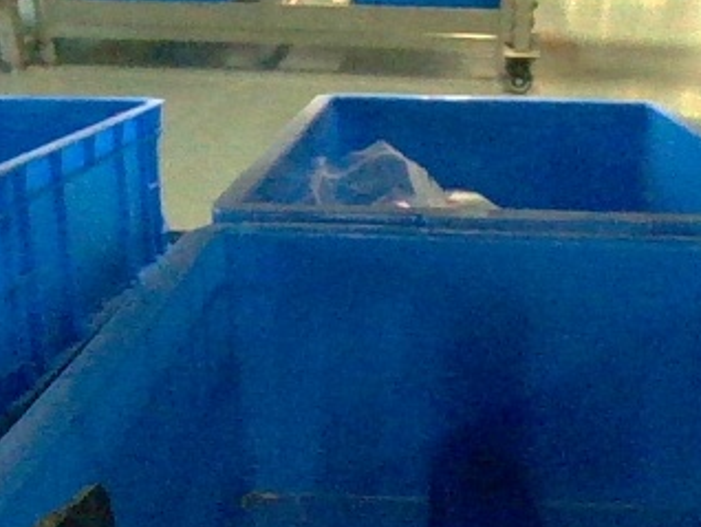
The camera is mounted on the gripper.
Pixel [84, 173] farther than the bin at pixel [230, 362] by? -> roughly 27.9 centimeters
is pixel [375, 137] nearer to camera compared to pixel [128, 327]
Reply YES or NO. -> NO
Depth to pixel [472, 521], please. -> roughly 41.5 centimeters
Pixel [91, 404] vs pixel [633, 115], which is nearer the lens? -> pixel [91, 404]
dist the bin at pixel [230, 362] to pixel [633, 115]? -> roughly 57.1 centimeters
